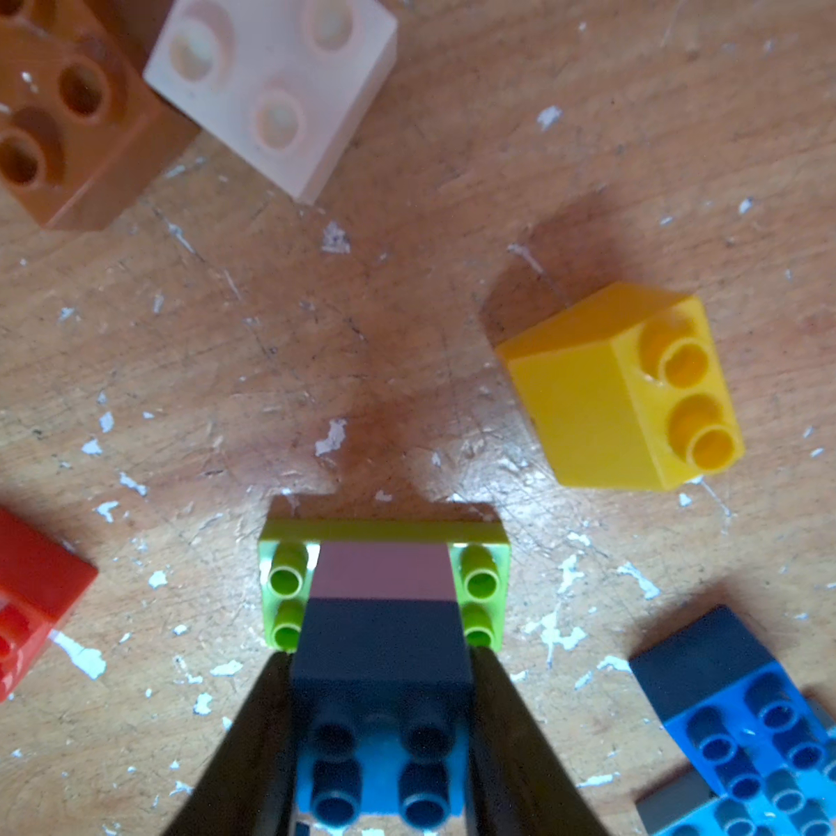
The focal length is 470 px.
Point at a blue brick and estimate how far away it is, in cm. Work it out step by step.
Pixel: (380, 677)
Edge pixels: (295, 712), (469, 715)
Size in pixels = sqrt((469 - 295)^2 + (715 - 712)^2) = 174 px
Actual size: about 2.9 cm
Distance = focal length * actual size / size in pixels = 470 * 2.9 / 174 = 7.8 cm
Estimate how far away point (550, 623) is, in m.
0.135
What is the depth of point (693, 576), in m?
0.130
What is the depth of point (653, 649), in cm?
13.6
